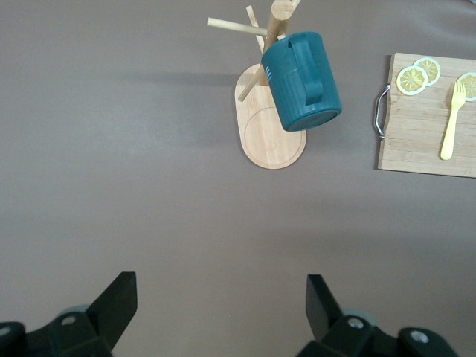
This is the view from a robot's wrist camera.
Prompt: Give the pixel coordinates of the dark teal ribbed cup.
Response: 301,82

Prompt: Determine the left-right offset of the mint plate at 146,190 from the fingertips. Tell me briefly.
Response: This image doesn't seem to have a mint plate in it.

